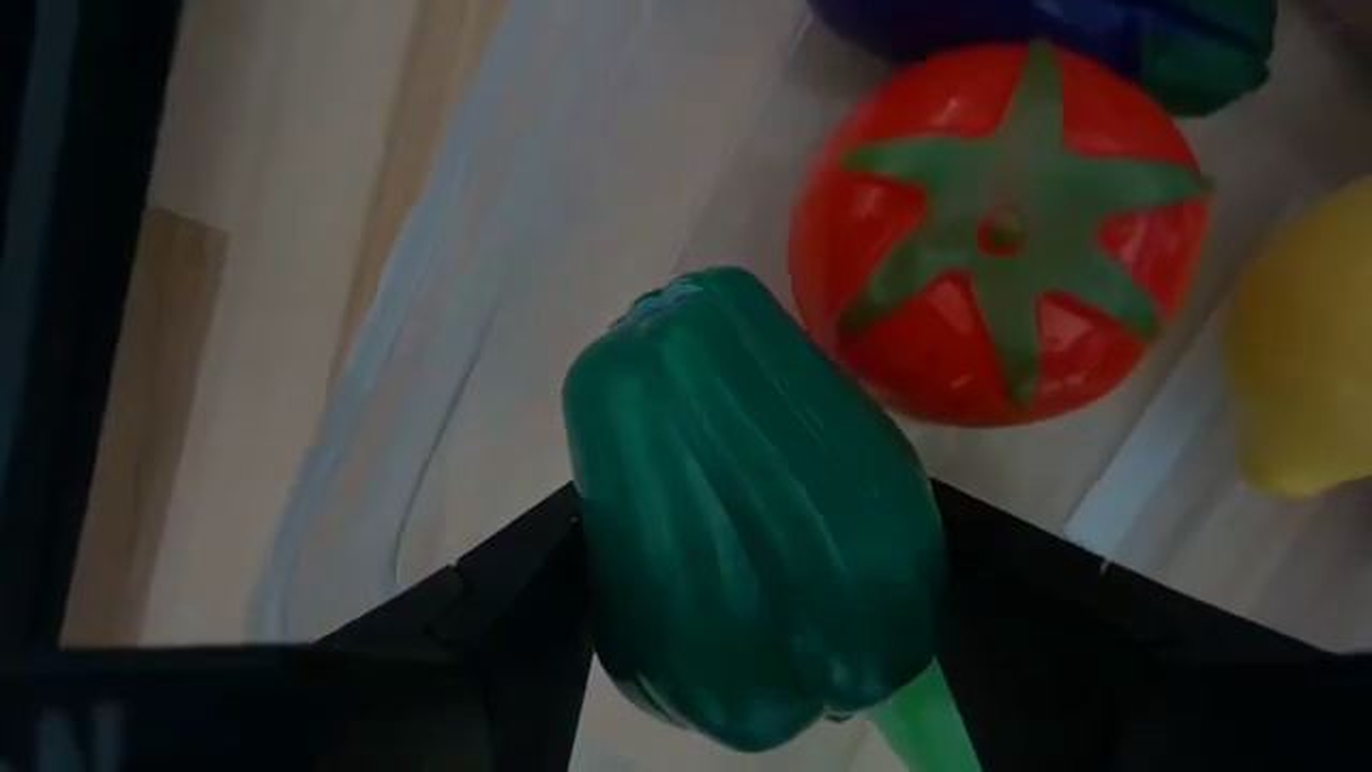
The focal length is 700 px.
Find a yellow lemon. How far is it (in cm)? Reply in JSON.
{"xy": [1298, 331], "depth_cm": 10.6}
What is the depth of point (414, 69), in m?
0.122
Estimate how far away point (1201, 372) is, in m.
0.138
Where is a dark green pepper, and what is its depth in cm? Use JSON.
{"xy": [764, 532], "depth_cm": 6.9}
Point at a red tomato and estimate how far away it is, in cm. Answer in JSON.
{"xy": [997, 226], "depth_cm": 8.4}
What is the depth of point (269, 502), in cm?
14.2
